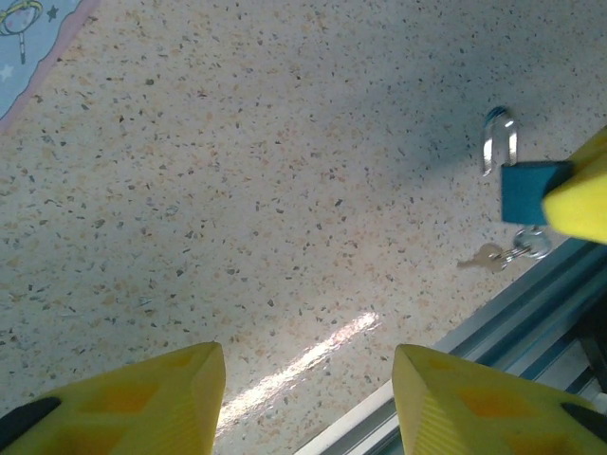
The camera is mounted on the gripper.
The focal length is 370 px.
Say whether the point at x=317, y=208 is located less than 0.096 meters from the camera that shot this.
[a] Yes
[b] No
[b]

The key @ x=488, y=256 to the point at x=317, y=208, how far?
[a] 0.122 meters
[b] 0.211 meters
[a]

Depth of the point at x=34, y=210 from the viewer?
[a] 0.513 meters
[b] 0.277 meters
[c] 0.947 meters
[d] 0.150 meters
[d]

